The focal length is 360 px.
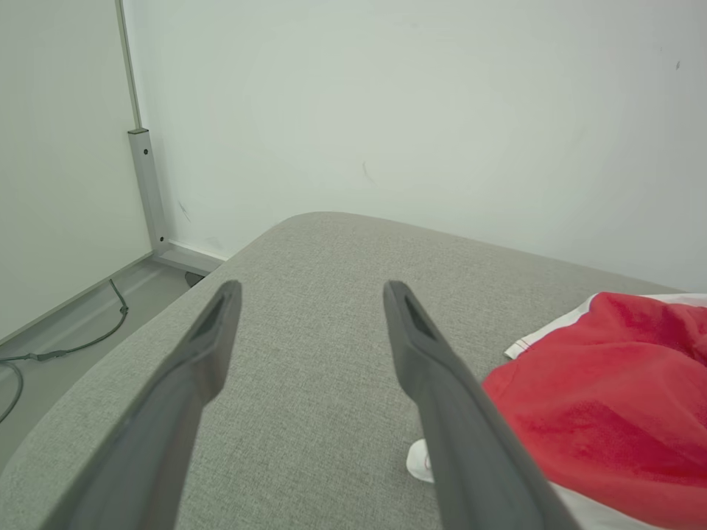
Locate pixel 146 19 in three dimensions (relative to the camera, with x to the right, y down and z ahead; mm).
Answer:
(-392, -469, 620)

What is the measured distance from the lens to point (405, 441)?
225 mm

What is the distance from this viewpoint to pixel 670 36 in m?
0.456

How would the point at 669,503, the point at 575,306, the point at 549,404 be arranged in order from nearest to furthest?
the point at 669,503
the point at 549,404
the point at 575,306

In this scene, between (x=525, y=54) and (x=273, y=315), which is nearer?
(x=273, y=315)

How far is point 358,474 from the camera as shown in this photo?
0.686ft

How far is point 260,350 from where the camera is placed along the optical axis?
27.7 cm

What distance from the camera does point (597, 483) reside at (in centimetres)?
17.7

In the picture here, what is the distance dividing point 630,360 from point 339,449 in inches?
7.10

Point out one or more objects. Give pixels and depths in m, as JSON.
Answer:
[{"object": "red garment", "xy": [647, 383], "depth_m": 0.206}]

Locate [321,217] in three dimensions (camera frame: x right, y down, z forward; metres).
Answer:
(-0.047, -0.068, 0.517)

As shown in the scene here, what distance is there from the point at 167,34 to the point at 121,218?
0.379 meters

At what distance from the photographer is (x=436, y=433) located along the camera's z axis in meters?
0.071

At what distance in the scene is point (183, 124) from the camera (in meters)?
0.709

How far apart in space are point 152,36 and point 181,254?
47.2 centimetres

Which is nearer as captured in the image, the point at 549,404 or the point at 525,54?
the point at 549,404

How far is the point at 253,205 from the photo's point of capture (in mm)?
753

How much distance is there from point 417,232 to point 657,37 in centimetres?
37.6
